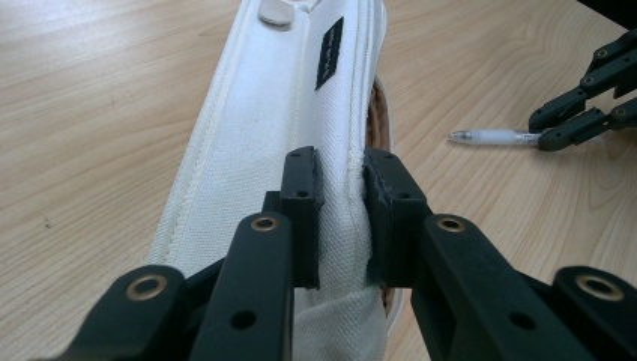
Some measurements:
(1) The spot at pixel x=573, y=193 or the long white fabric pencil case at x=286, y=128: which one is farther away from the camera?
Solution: The spot at pixel x=573, y=193
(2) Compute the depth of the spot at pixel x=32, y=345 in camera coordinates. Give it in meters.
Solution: 0.126 m
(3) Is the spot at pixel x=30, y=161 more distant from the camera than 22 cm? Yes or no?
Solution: No
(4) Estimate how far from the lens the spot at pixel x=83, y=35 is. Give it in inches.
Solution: 8.4 in
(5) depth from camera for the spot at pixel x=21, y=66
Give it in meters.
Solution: 0.191 m
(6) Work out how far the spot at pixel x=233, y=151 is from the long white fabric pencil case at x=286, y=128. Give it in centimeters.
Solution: 3.3 cm
